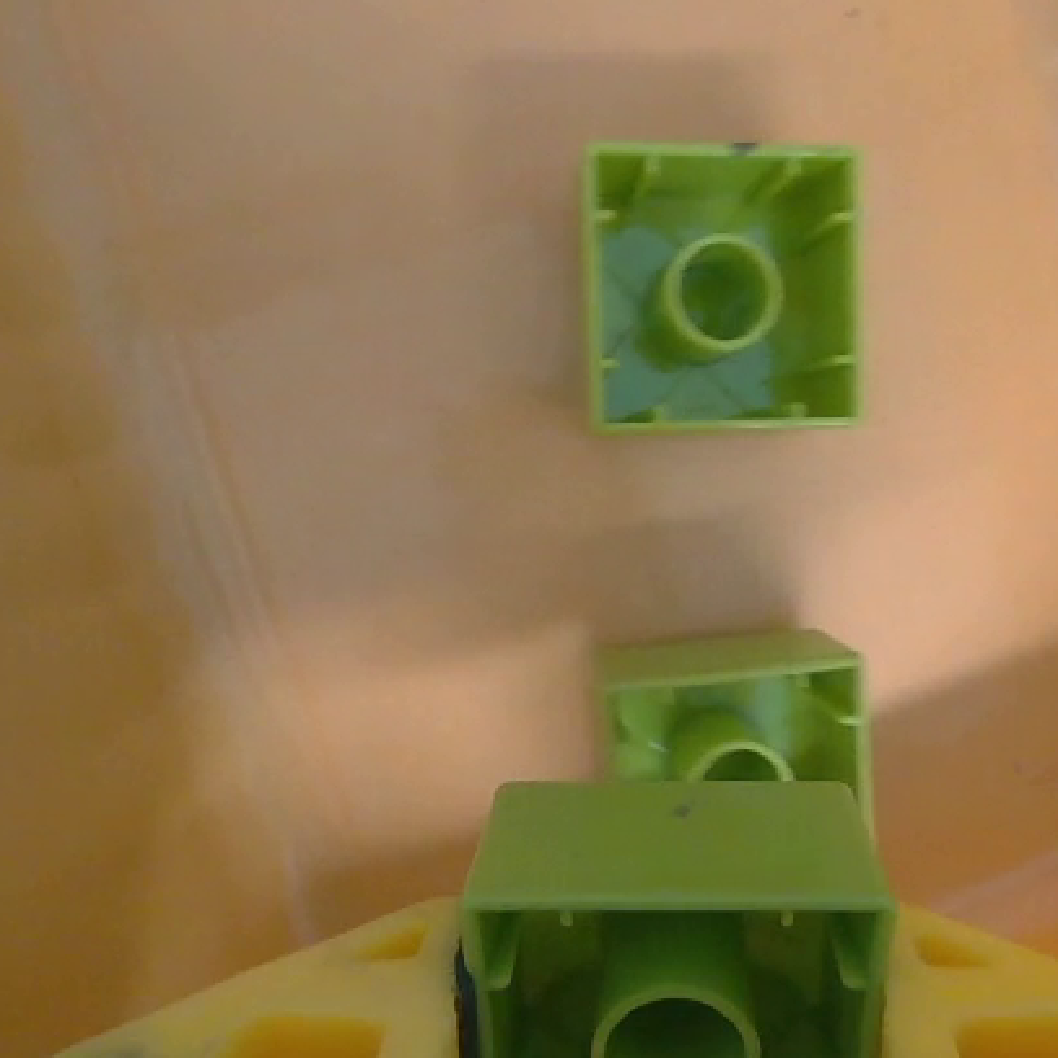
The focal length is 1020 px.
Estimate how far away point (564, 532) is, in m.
0.136
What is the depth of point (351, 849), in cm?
13.3
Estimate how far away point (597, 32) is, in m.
0.130
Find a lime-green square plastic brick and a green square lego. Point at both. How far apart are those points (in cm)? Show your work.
Lime-green square plastic brick: pixel (719, 245), depth ≈ 11.2 cm
Green square lego: pixel (758, 704), depth ≈ 12.1 cm
Gap in the image plane ≈ 5.2 cm
Depth gap = 12.1 - 11.2 = 0.9 cm
Straight-line distance = √(gap in the image plane² + depth gap²) = √(5.2² + 0.9²) = 5.3 cm
